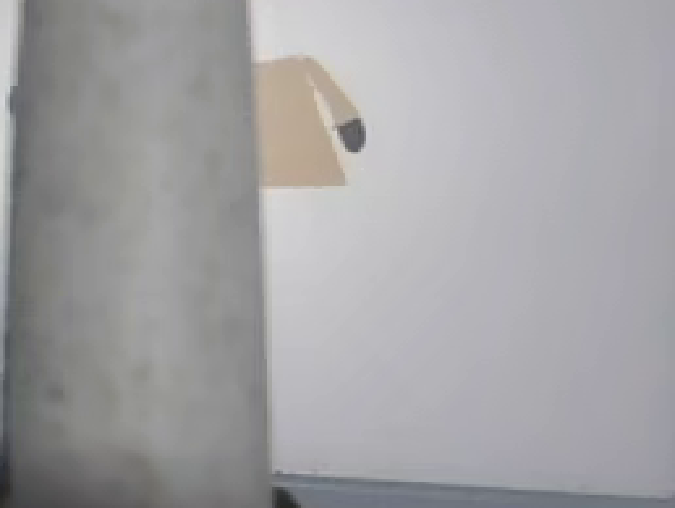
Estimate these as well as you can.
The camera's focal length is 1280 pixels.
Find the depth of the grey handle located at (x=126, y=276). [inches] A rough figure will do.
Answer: 4 in
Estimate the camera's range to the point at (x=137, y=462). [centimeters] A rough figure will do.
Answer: 9 cm
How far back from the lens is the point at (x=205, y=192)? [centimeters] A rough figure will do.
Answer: 10 cm
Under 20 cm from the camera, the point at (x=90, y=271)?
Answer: Yes
